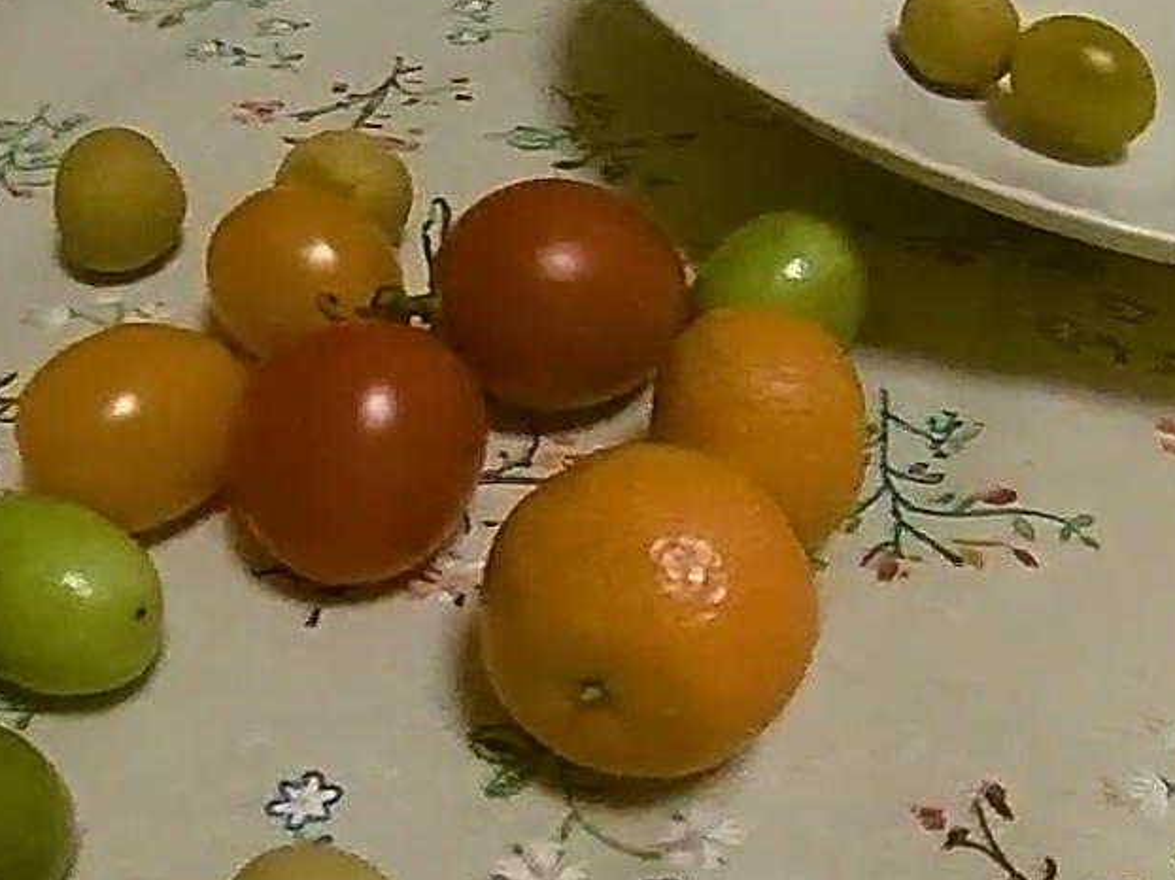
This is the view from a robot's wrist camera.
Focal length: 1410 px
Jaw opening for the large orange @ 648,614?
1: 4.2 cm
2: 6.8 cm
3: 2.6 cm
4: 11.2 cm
1: 4.2 cm
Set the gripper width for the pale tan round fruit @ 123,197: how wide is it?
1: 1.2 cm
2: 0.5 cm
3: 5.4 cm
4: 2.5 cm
4: 2.5 cm
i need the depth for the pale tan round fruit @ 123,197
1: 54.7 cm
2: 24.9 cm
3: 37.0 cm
2: 24.9 cm
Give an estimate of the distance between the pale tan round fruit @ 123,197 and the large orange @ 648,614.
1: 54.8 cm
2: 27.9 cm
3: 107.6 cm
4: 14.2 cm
4: 14.2 cm
